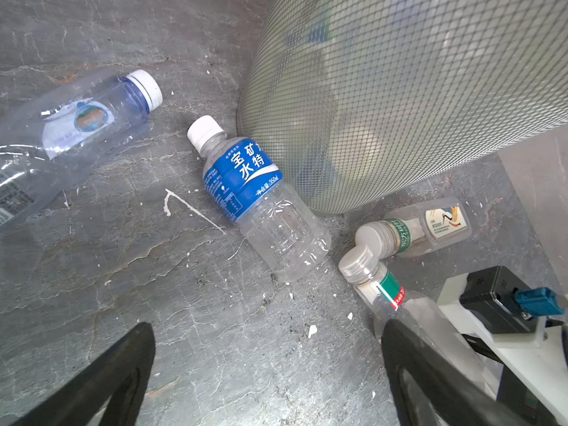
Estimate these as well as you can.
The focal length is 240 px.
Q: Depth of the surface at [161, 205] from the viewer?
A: It's 21.7 cm away.
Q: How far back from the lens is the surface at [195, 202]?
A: Roughly 23.3 cm from the viewpoint.
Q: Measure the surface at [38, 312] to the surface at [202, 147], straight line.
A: It's about 16.4 cm.
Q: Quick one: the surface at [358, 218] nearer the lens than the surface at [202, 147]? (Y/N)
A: N
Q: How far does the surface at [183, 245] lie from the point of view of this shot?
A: Estimated at 21.6 cm.
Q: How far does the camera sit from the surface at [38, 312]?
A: 16.0 cm or so.
